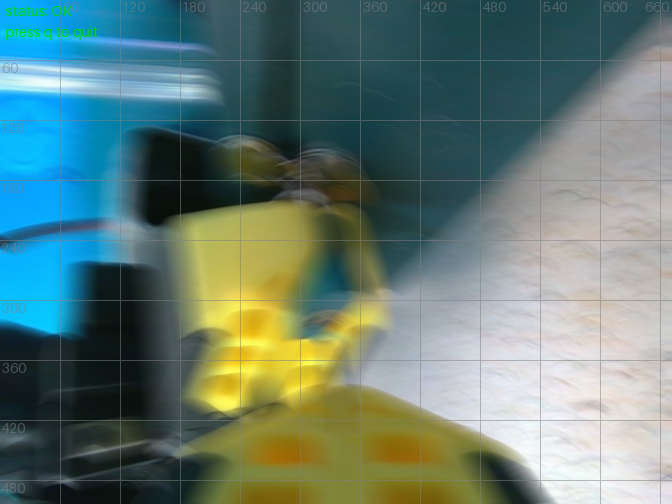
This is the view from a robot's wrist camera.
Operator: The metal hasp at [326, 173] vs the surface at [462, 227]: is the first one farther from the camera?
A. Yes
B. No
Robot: B
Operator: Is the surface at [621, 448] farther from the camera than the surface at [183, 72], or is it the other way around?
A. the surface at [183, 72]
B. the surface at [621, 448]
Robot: A
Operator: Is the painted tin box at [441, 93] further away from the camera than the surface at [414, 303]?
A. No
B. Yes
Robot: A
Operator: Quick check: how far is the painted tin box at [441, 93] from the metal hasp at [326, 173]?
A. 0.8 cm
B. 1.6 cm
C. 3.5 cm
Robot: C
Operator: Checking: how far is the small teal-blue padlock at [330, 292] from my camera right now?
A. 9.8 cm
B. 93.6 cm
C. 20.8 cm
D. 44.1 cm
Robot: A
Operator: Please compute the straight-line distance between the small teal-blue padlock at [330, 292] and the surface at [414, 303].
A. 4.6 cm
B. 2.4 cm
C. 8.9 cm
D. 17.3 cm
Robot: D
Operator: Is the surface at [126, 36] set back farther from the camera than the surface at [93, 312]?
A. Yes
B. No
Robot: A
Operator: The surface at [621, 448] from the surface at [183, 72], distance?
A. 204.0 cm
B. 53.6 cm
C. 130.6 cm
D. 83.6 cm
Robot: D
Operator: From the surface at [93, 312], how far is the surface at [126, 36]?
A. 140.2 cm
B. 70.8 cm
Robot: B
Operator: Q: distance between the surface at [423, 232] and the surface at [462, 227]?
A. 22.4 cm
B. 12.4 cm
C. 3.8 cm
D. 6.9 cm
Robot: D
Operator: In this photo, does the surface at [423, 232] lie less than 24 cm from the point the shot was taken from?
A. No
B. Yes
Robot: B
